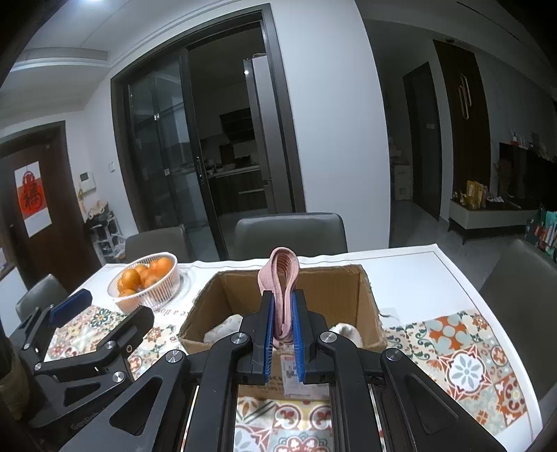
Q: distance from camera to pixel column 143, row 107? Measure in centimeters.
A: Estimated at 132 cm.
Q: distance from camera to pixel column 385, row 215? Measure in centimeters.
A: Estimated at 136 cm.
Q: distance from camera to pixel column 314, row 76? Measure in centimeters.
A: Estimated at 103 cm.
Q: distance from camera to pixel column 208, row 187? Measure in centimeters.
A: Estimated at 157 cm.
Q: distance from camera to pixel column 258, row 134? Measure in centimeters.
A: Estimated at 149 cm.
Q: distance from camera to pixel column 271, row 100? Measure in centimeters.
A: Estimated at 126 cm.
